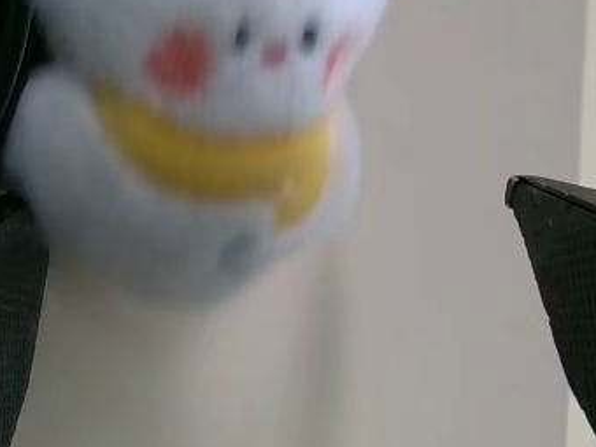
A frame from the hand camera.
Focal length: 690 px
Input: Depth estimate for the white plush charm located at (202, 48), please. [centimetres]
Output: ~8.1 centimetres
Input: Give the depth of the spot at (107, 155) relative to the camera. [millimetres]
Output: ~84 millimetres
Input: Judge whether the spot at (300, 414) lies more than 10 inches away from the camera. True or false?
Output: False
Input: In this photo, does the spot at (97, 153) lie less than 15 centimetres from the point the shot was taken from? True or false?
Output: True
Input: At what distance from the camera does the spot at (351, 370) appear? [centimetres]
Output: ~17.9 centimetres
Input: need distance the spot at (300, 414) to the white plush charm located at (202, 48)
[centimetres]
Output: ~10.8 centimetres
